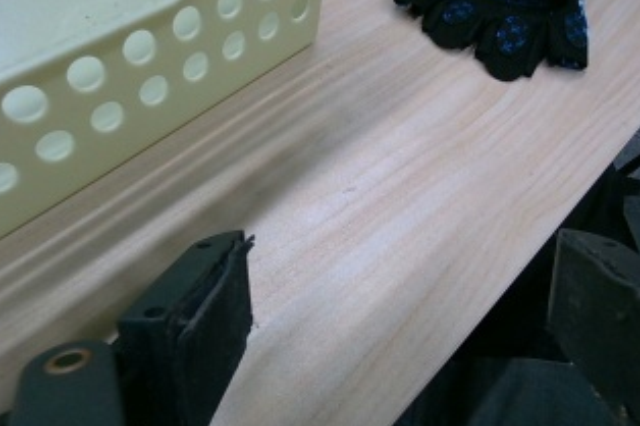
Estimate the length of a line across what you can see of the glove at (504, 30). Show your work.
Actual span ≈ 7.3 cm
Endpoints: (422, 30), (585, 30)
Apparent span = 585 - 422 = 163 px
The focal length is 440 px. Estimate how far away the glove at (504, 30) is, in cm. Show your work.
Distance = focal length * actual span / apparent span = 440 * 7.3 / 163 = 19.7 cm
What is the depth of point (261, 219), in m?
0.138
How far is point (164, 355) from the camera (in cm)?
6.1
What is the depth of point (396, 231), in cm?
14.4
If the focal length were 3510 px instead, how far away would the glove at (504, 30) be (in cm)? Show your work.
Distance = focal length * actual span / apparent span = 3510 * 7.3 / 163 = 157.2 cm
